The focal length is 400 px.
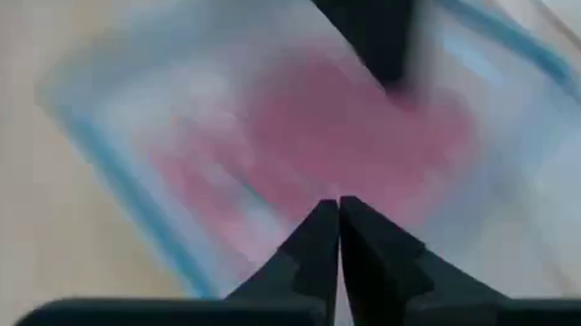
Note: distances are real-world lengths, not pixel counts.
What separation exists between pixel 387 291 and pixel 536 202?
0.790ft

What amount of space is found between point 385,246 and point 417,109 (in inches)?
9.65

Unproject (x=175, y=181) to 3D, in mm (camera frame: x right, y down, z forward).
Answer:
(-74, 12, 259)

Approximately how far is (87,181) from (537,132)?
32.0 centimetres

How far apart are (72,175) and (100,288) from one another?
3.16 inches

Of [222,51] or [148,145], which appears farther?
[222,51]

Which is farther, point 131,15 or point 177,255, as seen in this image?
point 131,15

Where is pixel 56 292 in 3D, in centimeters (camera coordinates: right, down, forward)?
(-12.6, 7.0, 22.0)

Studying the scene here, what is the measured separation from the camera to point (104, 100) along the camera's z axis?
0.29m

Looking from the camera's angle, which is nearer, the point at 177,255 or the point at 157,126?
the point at 177,255

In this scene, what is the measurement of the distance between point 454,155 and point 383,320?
0.23 m

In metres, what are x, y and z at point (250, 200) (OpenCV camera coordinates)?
(-0.025, 0.024, 0.253)

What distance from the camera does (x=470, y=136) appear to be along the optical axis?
0.29 meters

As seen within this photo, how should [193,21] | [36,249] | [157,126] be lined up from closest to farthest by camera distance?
[36,249] → [157,126] → [193,21]

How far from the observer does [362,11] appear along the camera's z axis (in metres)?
0.19

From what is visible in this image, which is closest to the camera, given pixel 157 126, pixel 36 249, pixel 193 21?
pixel 36 249

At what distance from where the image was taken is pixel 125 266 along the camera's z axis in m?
0.23

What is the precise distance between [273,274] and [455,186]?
22.9 cm

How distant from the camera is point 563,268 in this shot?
23.4 cm

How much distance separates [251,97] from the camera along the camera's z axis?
0.30 m

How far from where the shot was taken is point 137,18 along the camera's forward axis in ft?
1.13

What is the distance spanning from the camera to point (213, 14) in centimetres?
35.1

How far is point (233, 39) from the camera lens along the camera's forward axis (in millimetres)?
334
